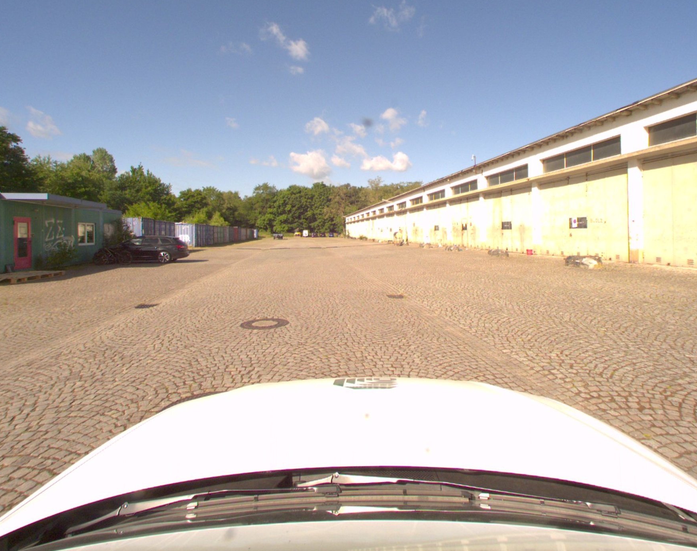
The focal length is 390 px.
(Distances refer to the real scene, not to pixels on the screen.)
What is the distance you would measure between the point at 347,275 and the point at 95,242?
1600 centimetres

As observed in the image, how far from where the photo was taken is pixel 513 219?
2174 cm

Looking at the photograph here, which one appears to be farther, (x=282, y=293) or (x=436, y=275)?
(x=436, y=275)

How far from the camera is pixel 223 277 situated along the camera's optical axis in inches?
569

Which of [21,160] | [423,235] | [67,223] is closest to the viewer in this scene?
[67,223]

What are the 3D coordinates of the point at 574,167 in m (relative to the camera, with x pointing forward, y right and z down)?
(15.82, 9.69, -4.54)

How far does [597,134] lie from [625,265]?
5.44 meters

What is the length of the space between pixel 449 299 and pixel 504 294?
139cm

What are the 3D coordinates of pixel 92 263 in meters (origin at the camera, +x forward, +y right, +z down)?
(21.19, -13.68, -0.71)

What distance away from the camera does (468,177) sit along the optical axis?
26.7 metres

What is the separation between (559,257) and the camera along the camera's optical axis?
1737 centimetres

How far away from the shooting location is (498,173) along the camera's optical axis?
75.4 ft

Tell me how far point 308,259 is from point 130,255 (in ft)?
28.6

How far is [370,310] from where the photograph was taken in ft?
24.7

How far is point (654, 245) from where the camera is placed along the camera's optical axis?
12996 mm

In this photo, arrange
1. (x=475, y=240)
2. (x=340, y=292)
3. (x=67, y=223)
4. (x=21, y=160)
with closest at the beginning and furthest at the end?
(x=340, y=292) < (x=67, y=223) < (x=475, y=240) < (x=21, y=160)

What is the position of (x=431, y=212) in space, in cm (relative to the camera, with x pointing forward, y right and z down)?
(3562, 783, -585)

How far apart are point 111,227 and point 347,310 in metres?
21.3

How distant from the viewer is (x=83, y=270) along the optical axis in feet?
55.8

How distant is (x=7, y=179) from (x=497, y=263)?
5033cm

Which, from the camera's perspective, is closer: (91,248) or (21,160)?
(91,248)

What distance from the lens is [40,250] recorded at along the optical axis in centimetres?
1681

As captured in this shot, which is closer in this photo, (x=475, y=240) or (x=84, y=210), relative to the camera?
(x=84, y=210)
